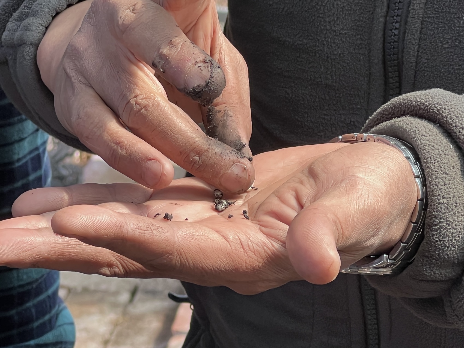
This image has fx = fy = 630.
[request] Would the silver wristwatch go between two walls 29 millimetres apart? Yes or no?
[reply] no
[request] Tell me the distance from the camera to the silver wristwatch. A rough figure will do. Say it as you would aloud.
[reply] two hundred sixty-eight millimetres
